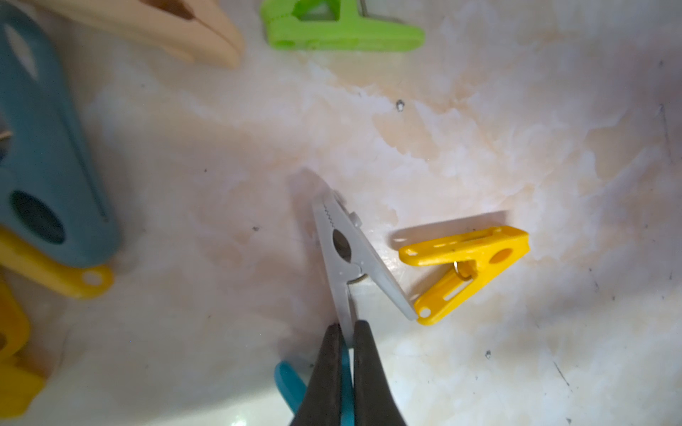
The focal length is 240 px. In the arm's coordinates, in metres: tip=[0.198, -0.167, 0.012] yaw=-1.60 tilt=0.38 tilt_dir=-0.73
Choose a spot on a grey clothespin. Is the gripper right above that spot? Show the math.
Grey clothespin: pixel (353, 261)
Spot straight below the gripper: (340, 336)
Offset right in the image ≈ 0.003 m
Offset up in the image ≈ 0.034 m
Image right, in the arm's axes = (cos(yaw), sin(yaw)) = (cos(-1.60), sin(-1.60)) = (-0.029, -1.000)
Image up, in the arm's axes = (-sin(yaw), cos(yaw)) = (1.000, -0.029)
Move = offset right × image right + offset up × image up = 0.003 × (-0.029, -1.000) + 0.034 × (1.000, -0.029) = (0.034, -0.004) m
Target = tip + move = (0.198, -0.167) + (0.034, -0.004) = (0.232, -0.171) m
Length of the move = √(0.034² + (-0.004)²) = 0.034 m
Lined up (within 0.02 m)? 0.034 ≥ 0.02, so no
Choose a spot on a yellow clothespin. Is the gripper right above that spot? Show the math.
Yellow clothespin: pixel (481, 253)
Spot straight below the gripper: (340, 336)
Offset right in the image ≈ 0.054 m
Offset up in the image ≈ 0.033 m
Image right, in the arm's axes = (cos(yaw), sin(yaw)) = (cos(-1.60), sin(-1.60)) = (-0.029, -1.000)
Image up, in the arm's axes = (-sin(yaw), cos(yaw)) = (1.000, -0.029)
Move = offset right × image right + offset up × image up = 0.054 × (-0.029, -1.000) + 0.033 × (1.000, -0.029) = (0.031, -0.055) m
Target = tip + move = (0.198, -0.167) + (0.031, -0.055) = (0.229, -0.222) m
Length of the move = √(0.031² + (-0.055)²) = 0.063 m
Lined up (within 0.02 m)? 0.063 ≥ 0.02, so no
